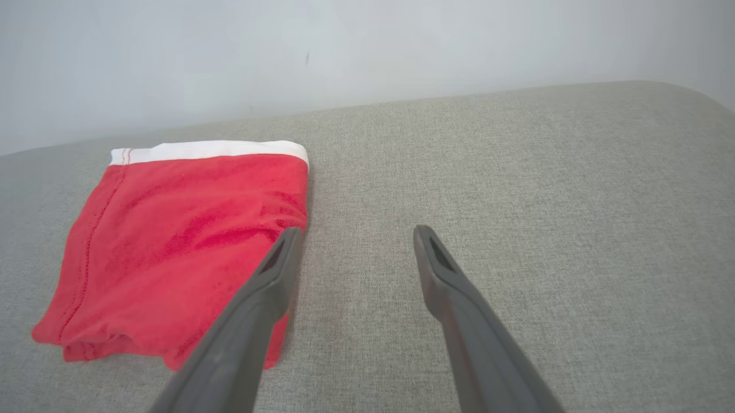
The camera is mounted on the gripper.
Tell me how far into the scene pixel (x=411, y=368) sits, measured from the camera. (Unit: centimeters) Digits only. 15.0
From this vantage point, how far off is pixel (x=93, y=88) in centimeters? Digits only. 43.4
Taking 10 centimetres as the threshold, is pixel (x=239, y=148) beyond it from the camera? Yes
